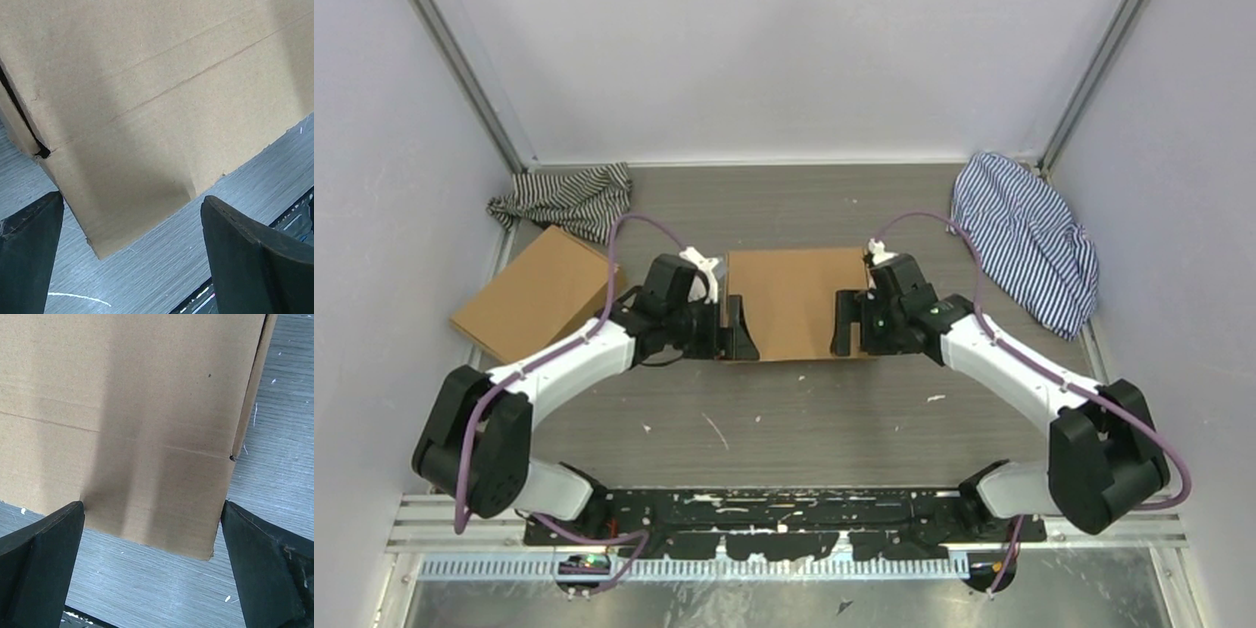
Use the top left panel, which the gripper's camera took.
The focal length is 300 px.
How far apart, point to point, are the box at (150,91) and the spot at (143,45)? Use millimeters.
Approximately 19 mm
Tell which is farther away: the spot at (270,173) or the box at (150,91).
The spot at (270,173)
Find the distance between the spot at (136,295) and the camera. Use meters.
Approximately 0.274 m
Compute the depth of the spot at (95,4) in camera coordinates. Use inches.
Approximately 4.4 in
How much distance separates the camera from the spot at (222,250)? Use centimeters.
Approximately 11.5 cm
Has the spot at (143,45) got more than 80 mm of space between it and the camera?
Yep
